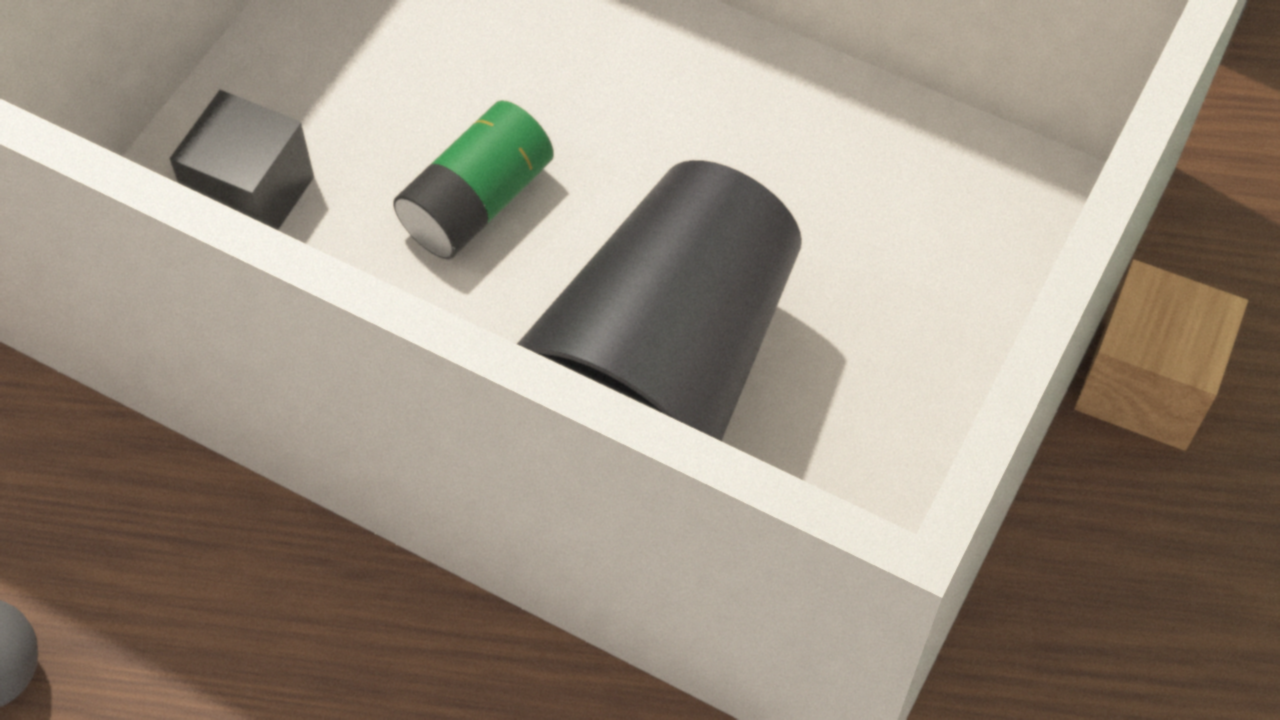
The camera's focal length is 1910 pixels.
Query: Distance of the battery near (474, 179) from the lens?
Result: 75.0 cm
Query: Distance of the cup near (678, 296) from the lens?
Result: 66.8 cm
Query: Distance of the block near (245, 159) from the lens?
Result: 74.6 cm
Query: Distance of the cube near (1161, 355) from the lens?
Result: 70.0 cm
